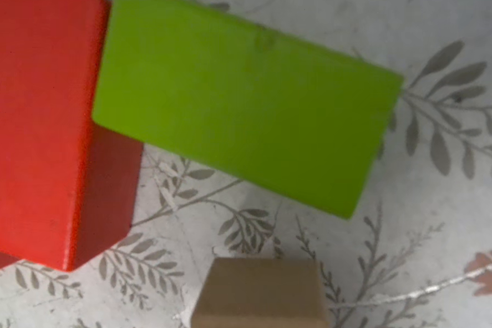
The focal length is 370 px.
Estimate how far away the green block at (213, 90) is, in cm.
7.6
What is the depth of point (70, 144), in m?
0.085
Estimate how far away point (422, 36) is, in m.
0.096
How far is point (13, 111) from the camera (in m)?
0.085
